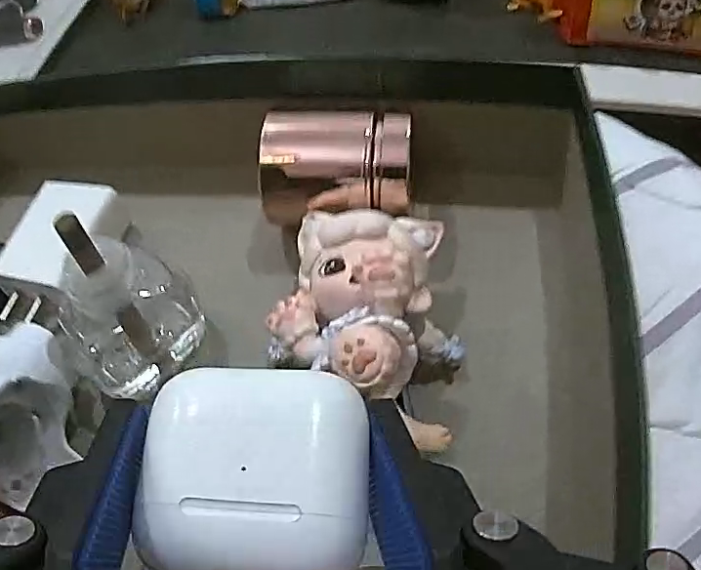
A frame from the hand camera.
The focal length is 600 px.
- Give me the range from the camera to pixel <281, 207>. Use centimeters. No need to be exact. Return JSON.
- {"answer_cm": 21}
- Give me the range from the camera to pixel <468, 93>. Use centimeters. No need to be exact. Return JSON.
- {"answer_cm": 21}
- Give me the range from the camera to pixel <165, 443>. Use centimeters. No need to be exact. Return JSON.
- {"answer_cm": 10}
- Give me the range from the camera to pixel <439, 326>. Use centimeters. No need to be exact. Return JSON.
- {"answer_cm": 20}
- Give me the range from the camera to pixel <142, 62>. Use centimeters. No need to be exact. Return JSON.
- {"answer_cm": 86}
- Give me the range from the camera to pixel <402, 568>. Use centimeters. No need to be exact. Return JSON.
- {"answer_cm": 8}
